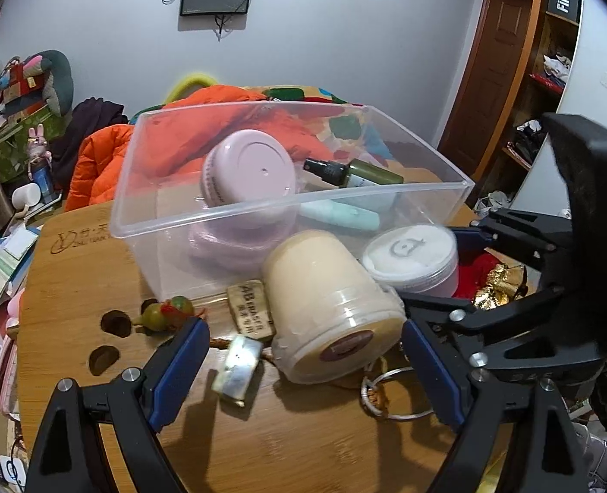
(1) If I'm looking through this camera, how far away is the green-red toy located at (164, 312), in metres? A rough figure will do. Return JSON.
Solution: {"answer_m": 0.13}
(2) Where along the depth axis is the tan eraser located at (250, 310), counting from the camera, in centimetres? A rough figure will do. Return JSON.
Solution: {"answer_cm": 15}
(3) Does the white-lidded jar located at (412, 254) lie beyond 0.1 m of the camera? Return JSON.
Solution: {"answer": true}
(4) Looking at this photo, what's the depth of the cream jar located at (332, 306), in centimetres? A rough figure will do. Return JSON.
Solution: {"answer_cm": 11}
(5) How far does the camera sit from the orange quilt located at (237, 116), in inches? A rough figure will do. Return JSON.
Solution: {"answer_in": 9}
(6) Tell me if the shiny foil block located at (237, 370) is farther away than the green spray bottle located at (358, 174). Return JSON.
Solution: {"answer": false}
